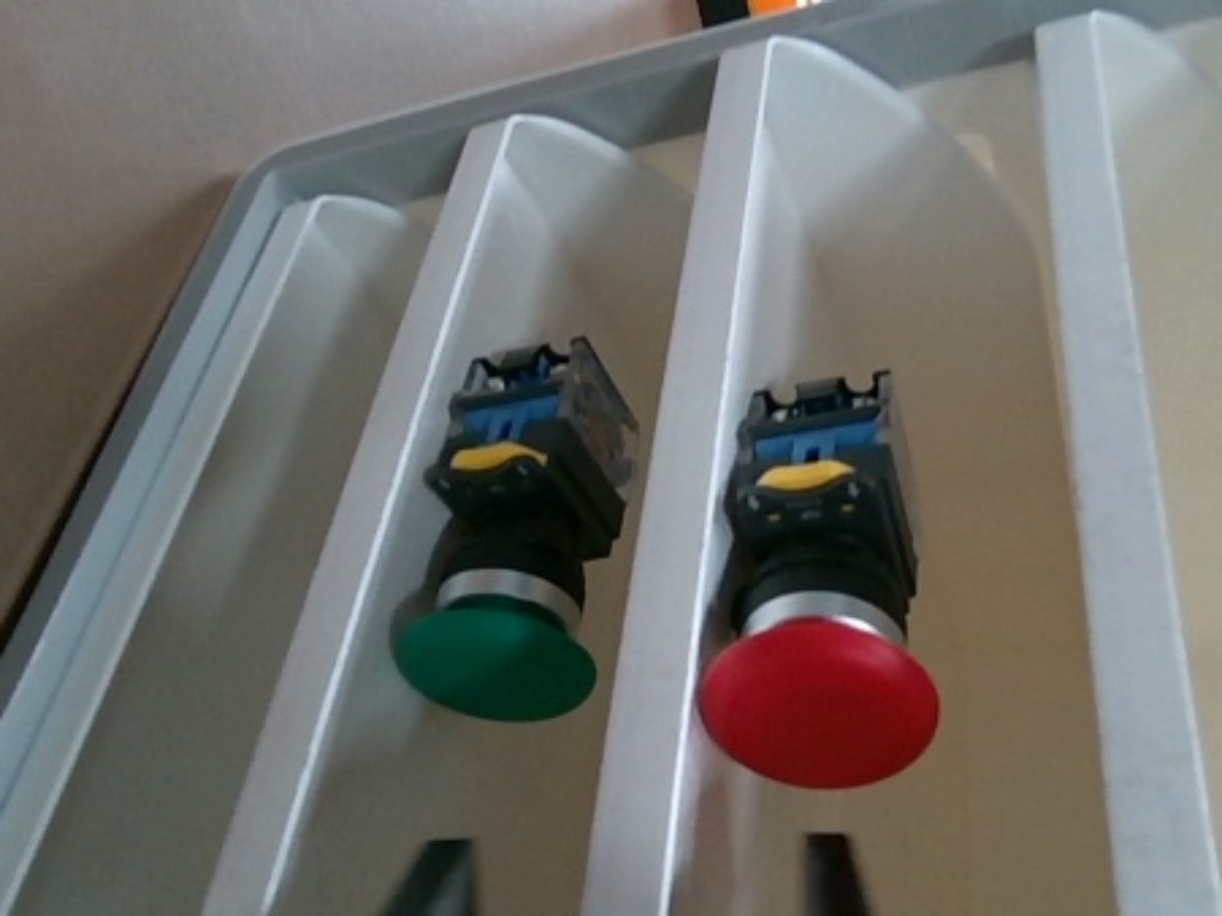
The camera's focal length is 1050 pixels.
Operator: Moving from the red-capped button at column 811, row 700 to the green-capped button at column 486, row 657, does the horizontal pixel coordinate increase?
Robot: no
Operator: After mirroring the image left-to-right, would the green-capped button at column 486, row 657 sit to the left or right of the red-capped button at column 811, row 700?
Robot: right
